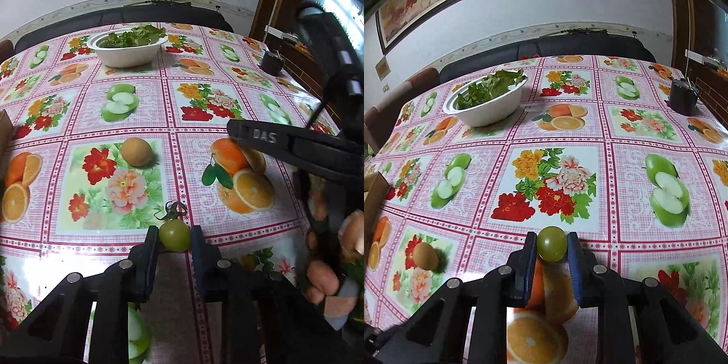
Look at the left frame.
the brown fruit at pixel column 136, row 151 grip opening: 1.1 inches
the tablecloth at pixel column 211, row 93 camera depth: 9.1 inches
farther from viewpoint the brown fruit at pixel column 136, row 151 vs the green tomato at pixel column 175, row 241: the brown fruit
